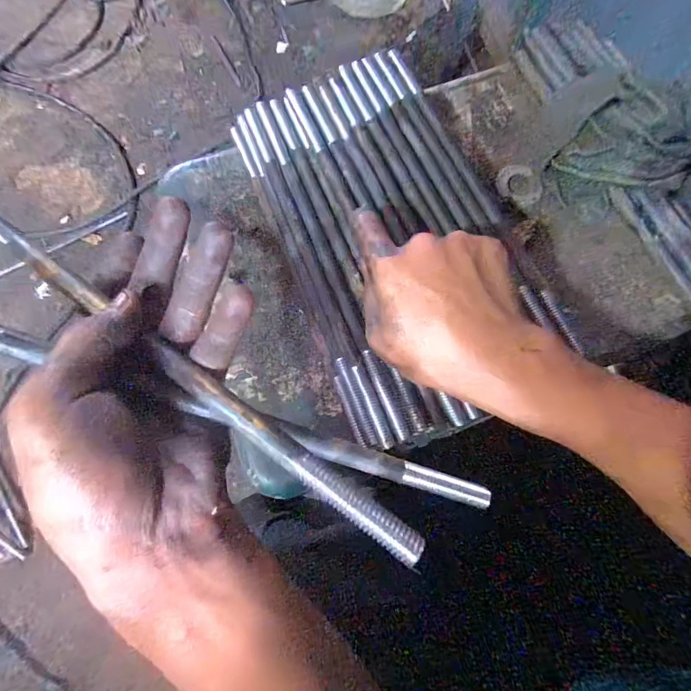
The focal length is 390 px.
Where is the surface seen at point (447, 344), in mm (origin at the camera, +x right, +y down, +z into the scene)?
(58, -1, 219)

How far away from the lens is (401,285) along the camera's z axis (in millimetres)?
220

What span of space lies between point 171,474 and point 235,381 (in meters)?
0.15

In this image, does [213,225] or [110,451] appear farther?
[213,225]

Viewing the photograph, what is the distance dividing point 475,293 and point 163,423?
0.17 m

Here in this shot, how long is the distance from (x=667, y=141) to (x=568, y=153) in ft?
0.23

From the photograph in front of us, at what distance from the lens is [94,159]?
0.82m

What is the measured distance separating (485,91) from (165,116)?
74.3cm

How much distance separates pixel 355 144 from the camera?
31.8 centimetres

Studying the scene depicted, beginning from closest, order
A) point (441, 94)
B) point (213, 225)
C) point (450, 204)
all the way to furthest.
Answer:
point (213, 225)
point (450, 204)
point (441, 94)

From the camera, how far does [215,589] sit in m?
0.17

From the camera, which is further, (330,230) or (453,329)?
(330,230)

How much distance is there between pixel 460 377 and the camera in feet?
0.72

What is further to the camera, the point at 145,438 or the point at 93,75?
the point at 93,75

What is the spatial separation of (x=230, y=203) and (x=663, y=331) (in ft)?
1.26

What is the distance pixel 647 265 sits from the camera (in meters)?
0.33

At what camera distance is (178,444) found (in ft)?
0.54

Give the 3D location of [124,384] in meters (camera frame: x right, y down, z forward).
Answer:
(-0.090, 0.016, 0.158)

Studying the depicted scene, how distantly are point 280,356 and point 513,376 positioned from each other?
6.93 inches

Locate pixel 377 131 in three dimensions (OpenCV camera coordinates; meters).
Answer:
(0.027, -0.178, 0.322)

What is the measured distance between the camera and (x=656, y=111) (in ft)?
0.99

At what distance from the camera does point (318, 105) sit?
328mm

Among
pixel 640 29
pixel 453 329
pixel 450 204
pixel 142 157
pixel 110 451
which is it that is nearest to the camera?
pixel 110 451
